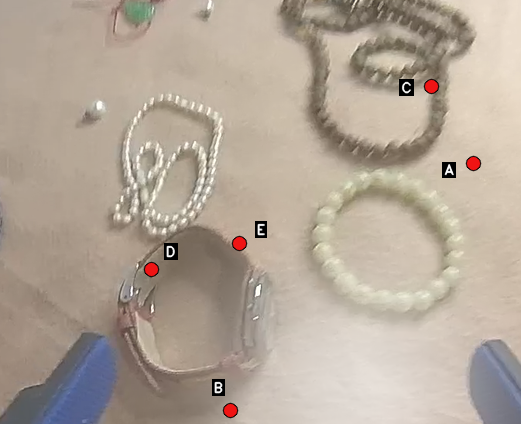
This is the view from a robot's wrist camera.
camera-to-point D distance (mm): 180
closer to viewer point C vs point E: point E
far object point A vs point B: point A
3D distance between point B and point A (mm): 145
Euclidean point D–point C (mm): 159
